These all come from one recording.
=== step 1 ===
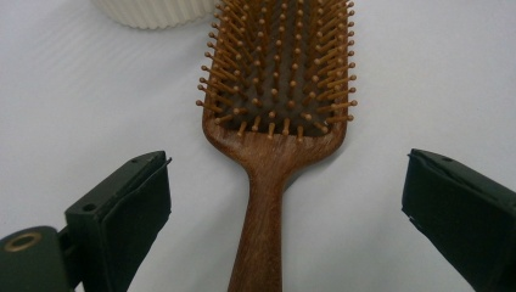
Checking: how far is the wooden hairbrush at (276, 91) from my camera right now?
5.4 inches
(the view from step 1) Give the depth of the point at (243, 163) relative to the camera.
5.6 inches
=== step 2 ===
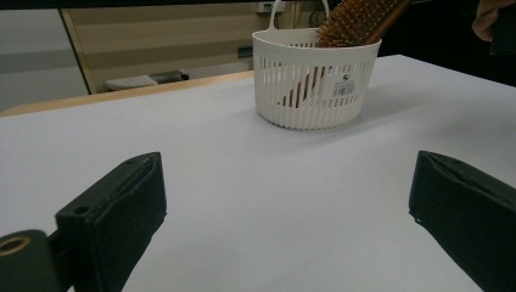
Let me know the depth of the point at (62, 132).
12.6 inches
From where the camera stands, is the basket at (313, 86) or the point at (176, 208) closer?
the point at (176, 208)
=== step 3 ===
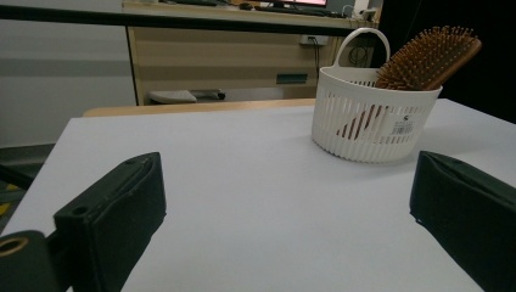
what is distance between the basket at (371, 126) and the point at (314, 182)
3.9 inches
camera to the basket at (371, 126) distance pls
12.5 inches
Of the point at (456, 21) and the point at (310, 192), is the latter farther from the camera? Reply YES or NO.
NO
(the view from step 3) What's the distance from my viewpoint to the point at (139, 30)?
48.4 inches
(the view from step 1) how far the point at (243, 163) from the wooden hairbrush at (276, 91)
1.7 inches
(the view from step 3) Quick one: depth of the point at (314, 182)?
11.9 inches
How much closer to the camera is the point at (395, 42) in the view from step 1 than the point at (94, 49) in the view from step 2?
40.5 inches
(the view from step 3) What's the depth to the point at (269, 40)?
58.1 inches
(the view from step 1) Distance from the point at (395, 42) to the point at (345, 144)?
3.4 inches
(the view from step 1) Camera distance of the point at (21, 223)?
5.9 inches
